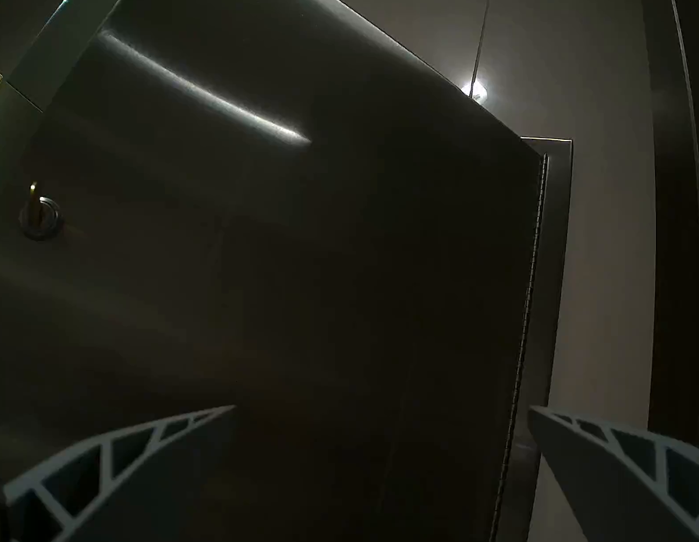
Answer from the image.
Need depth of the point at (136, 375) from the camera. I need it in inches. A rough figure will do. 9 in.
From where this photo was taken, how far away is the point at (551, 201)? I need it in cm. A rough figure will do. 41 cm.
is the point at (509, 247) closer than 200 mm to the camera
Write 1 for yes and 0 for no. 0
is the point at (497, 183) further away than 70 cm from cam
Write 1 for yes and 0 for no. 0
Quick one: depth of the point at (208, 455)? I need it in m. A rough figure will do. 0.10 m.
